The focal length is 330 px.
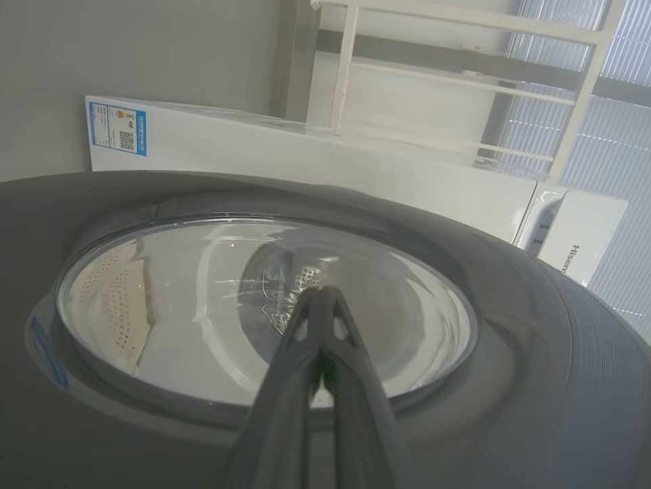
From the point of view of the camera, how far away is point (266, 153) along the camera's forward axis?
0.449m

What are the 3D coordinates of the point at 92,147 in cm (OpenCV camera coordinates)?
(-37.2, -15.6, 52.3)

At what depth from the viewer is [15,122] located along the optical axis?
1.349ft

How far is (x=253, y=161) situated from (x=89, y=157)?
291mm

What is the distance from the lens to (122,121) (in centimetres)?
49.3

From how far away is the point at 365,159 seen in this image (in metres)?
0.424

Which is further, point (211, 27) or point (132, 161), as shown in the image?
point (211, 27)

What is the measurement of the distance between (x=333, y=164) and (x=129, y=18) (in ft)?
1.397

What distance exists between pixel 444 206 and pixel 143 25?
573 mm

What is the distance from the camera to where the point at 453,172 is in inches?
16.21

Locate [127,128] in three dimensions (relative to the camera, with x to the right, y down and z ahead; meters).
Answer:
(-0.299, -0.175, 0.494)

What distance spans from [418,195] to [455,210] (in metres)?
0.052

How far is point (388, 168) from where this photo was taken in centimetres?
42.2

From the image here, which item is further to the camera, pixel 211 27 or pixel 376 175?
pixel 211 27

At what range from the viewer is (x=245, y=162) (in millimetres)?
461

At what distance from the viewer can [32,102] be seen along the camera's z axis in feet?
1.392
